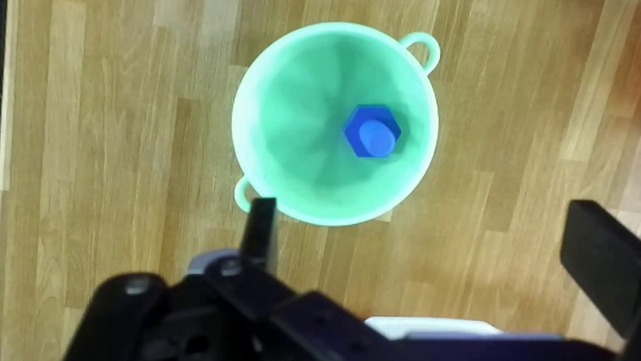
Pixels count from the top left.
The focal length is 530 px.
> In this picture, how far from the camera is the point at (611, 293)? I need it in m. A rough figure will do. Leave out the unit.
0.14
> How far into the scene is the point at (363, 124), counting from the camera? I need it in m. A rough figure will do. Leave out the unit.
0.42
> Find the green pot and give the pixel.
(297, 130)
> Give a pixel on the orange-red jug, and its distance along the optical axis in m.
not in view
